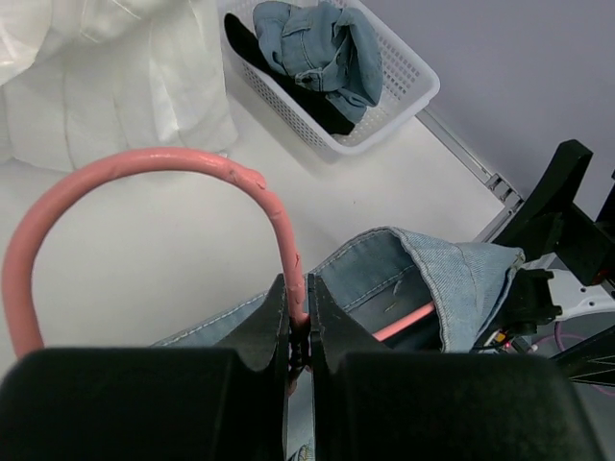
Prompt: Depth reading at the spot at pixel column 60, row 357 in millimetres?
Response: The depth is 34 millimetres.

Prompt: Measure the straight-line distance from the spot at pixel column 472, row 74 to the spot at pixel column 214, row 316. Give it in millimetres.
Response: About 637 millimetres, straight-line.

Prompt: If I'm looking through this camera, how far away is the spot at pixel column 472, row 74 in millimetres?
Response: Its depth is about 707 millimetres.

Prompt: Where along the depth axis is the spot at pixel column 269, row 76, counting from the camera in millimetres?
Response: 573 millimetres.

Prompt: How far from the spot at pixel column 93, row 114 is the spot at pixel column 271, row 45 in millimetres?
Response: I get 266 millimetres.

